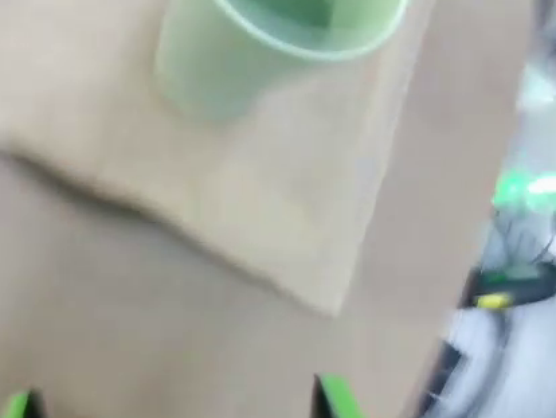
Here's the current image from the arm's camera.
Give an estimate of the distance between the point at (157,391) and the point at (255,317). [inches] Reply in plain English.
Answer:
A straight line from the point at (157,391) to the point at (255,317) would be 3.3 inches long.
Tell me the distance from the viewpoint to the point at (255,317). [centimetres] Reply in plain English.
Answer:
From the viewpoint of this photo, the point at (255,317) is 32.5 centimetres away.
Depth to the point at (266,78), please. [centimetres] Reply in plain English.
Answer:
Seen from the camera, the point at (266,78) lies at a depth of 19.8 centimetres.
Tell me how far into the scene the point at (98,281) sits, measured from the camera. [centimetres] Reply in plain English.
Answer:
In this image, the depth of the point at (98,281) is roughly 28.6 centimetres.
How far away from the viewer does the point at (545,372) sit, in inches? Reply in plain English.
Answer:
The z-distance from the camera to the point at (545,372) is 25.8 inches.
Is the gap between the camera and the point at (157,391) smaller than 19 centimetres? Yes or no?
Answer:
no
